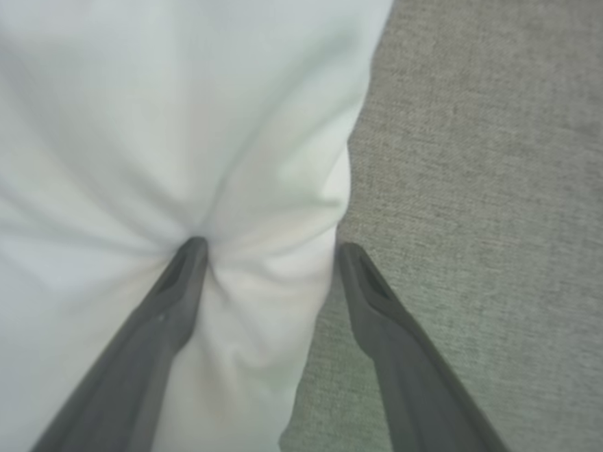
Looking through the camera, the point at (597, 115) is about 11.1 cm away.
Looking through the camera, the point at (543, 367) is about 11.2 cm away.
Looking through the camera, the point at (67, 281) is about 9.4 cm away.
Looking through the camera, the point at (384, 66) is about 10.3 cm away.
